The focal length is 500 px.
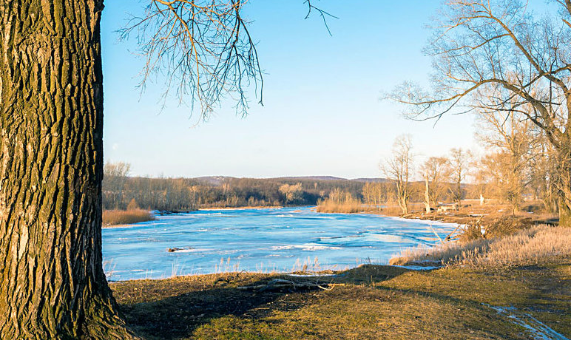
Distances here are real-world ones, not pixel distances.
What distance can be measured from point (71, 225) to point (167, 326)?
145 centimetres

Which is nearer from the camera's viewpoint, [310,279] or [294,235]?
[310,279]

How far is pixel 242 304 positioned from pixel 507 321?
113 inches

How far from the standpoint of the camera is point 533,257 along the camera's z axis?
11929mm

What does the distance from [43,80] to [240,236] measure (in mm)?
24799

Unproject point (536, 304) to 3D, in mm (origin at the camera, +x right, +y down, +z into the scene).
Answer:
(3355, 1801, 6870)

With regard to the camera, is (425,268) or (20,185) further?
(425,268)

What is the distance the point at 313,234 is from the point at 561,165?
15.3 meters

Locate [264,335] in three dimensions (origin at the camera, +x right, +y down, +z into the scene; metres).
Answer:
(-0.18, 1.36, 4.19)

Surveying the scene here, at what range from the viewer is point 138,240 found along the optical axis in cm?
2476

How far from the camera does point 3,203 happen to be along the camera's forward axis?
10.8ft

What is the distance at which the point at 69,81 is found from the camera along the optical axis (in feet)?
11.5

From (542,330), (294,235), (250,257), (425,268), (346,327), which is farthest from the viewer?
(294,235)

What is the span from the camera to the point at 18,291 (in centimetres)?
329

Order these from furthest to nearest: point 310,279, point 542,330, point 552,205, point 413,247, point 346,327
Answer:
point 552,205 → point 413,247 → point 310,279 → point 542,330 → point 346,327

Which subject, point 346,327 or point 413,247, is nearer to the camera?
point 346,327

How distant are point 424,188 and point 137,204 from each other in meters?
35.4

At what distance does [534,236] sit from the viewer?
1639 cm

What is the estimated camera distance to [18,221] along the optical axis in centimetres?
330

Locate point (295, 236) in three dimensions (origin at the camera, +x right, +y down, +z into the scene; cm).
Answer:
(54, 373, 2849)

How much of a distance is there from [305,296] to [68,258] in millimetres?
3106

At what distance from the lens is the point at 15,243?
10.8 ft

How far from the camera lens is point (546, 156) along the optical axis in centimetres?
1756
